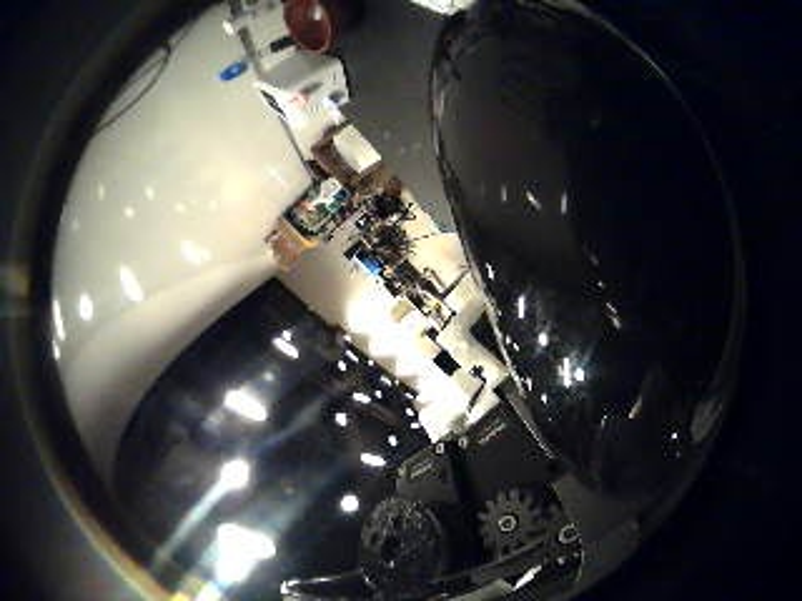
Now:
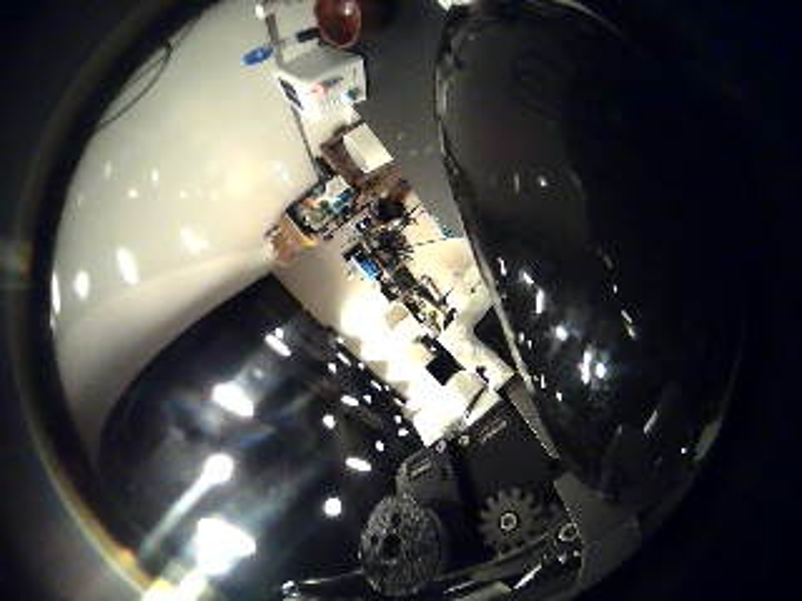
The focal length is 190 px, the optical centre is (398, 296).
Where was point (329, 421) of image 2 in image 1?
[342, 420]
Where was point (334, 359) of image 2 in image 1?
[343, 357]
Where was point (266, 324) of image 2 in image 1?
[273, 327]
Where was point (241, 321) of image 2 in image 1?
[248, 325]
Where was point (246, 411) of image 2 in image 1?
[259, 416]
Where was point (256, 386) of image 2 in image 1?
[268, 390]
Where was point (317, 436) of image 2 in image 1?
[331, 436]
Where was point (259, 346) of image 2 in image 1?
[267, 350]
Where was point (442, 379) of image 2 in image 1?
[449, 372]
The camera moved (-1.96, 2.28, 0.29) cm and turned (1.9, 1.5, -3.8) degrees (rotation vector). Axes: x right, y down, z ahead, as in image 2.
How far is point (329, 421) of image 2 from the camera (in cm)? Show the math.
Same point in image 1: (342, 420)
Lens distortion: too large to triangulate
Depth by eye ≈ 349.3 cm
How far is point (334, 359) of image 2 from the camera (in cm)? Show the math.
Same point in image 1: (343, 357)
Lens distortion: small
With the camera's turn undone = (343, 357) rotated by (-1.9, -1.5, 3.8) degrees = (333, 361)
Disparity in y = 361 − 359 = 2 px, too small to triangulate
Depth by eye ≈ 518.5 cm
